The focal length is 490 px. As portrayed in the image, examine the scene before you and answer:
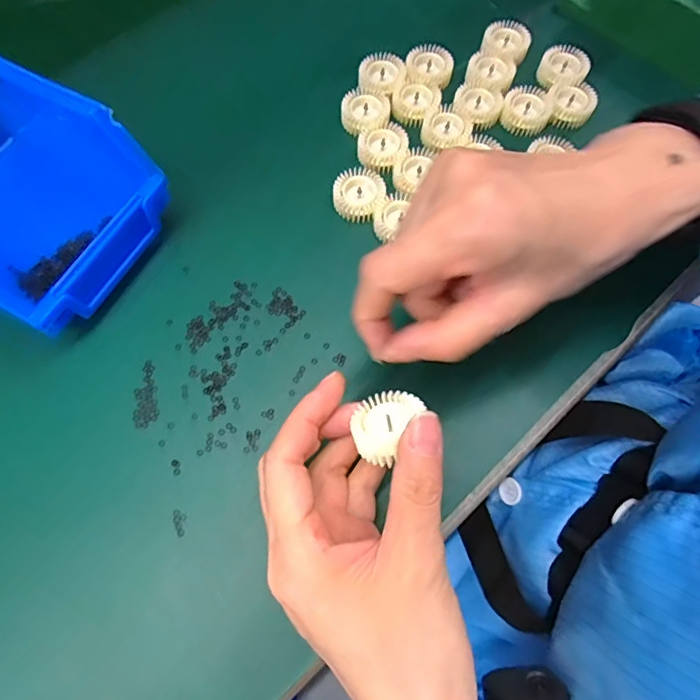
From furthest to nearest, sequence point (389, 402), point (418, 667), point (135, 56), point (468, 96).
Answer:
point (135, 56)
point (468, 96)
point (389, 402)
point (418, 667)

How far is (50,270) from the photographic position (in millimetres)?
281

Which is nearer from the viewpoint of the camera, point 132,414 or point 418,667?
point 418,667

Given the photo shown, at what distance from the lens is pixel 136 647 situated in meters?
0.227

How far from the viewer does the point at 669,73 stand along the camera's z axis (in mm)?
335

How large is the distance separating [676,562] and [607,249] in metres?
0.131

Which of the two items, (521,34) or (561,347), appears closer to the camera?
(561,347)

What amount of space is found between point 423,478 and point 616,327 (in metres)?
0.177

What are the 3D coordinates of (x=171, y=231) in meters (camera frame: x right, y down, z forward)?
(-0.112, -0.075, 0.309)

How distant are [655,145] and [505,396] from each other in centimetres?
14.0

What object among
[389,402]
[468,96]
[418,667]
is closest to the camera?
[418,667]

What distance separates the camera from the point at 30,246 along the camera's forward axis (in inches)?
11.47

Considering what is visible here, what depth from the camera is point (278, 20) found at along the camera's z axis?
35.8cm

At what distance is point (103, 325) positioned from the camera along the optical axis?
27.9 centimetres

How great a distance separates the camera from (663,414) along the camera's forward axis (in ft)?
1.125

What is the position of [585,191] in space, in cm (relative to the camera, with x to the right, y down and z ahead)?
(8.6, -5.7, 17.9)

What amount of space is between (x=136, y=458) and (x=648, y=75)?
41.2 centimetres

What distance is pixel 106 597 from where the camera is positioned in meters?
0.236

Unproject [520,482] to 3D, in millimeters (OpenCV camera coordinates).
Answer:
(128, 99, 369)

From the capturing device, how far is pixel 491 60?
0.335m

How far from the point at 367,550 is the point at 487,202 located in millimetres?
129

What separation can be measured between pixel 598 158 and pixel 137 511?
0.261 meters

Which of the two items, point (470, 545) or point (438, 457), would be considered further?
point (470, 545)
